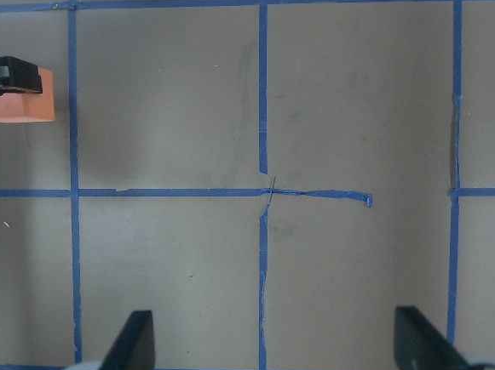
Query: Would a 0.5 m advance of the TCP along its approach vector fall short of the orange block?
Result: No.
Query: Determine the lateral and vertical displacement of the end effector required to align it with the orange block in the gripper's own frame.
Result: Left 0.28 m, then up 0.10 m.
